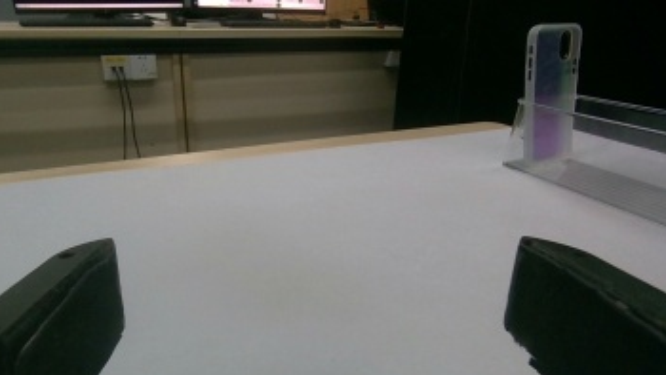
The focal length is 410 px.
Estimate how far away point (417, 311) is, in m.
0.248
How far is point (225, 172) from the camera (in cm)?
42.4
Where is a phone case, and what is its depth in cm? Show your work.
Location: (552, 39)
Endpoints: (545, 156), (555, 25)
Apparent span = √((555 − 545)² + (156 − 25)²) = 131 px
True span ≈ 13.9 cm
Depth = focal length × true span ÷ apparent span = 410 × 13.9 ÷ 131 = 43.5 cm
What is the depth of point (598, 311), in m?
0.071
